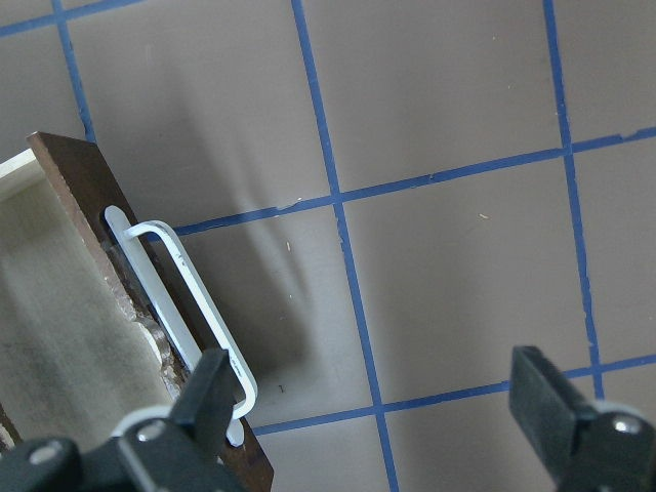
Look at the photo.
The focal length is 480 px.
How should I move — left/right, up/down — so the gripper aims at the long white bar handle? Report lengths in metres. Answer in JSON. Positive means left and up.
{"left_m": 0.170, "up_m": 0.006}
Determine the axial distance between the fingertips and the long white bar handle. Report lengths in metres. Answer in JSON.
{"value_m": 0.195}
